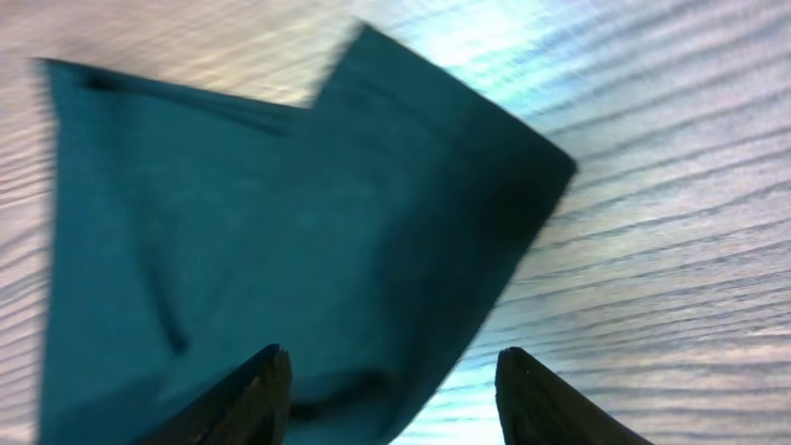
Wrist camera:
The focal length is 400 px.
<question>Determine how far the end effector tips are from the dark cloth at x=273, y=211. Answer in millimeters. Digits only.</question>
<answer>102</answer>
